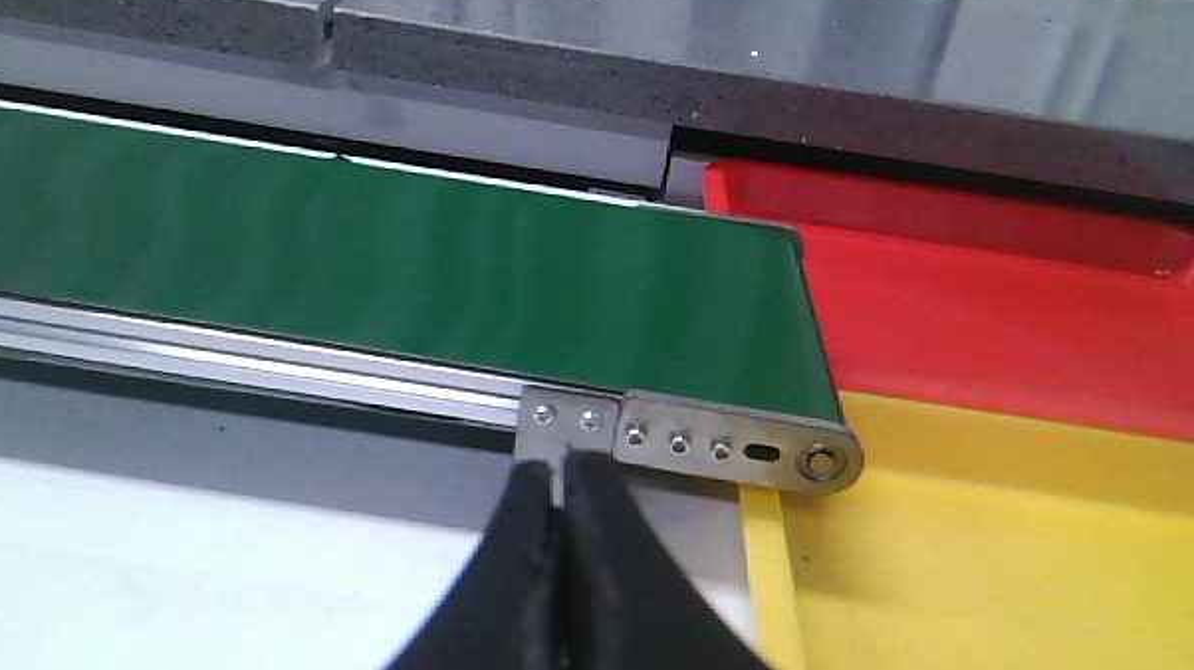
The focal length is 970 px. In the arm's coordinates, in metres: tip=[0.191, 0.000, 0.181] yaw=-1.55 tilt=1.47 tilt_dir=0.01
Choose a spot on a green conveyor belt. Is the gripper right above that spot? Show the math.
Green conveyor belt: pixel (54, 209)
Spot straight below the gripper: below the picture
Offset right in the picture ≈ -0.192 m
Offset up in the picture ≈ 0.267 m
Picture right, in the arm's axes = (cos(yaw), sin(yaw)) = (cos(-1.55), sin(-1.55)) = (0.021, -1.000)
Picture up, in the arm's axes = (-sin(yaw), cos(yaw)) = (1.000, 0.021)
Move = offset right × picture right + offset up × picture up = -0.192 × (0.021, -1.000) + 0.267 × (1.000, 0.021) = (0.263, 0.198) m
Goal = tip + move = (0.191, 0.000) + (0.263, 0.198) = (0.454, 0.198) m
Length of the move = √(0.263² + 0.198²) = 0.329 m
Lined up (within 0.02 m)? 0.329 ≥ 0.02, so no
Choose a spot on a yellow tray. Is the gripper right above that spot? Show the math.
Yellow tray: pixel (984, 605)
Spot straight below the gripper: below the picture
Offset right in the picture ≈ 0.167 m
Offset up in the picture ≈ 0.171 m
Picture right, in the arm's axes = (cos(yaw), sin(yaw)) = (cos(-1.55), sin(-1.55)) = (0.021, -1.000)
Picture up, in the arm's axes = (-sin(yaw), cos(yaw)) = (1.000, 0.021)
Move = offset right × picture right + offset up × picture up = 0.167 × (0.021, -1.000) + 0.171 × (1.000, 0.021) = (0.175, -0.163) m
Goal = tip + move = (0.191, 0.000) + (0.175, -0.163) = (0.366, -0.163) m
Length of the move = √(0.175² + (-0.163)²) = 0.239 m
Lined up (within 0.02 m)? 0.239 ≥ 0.02, so no
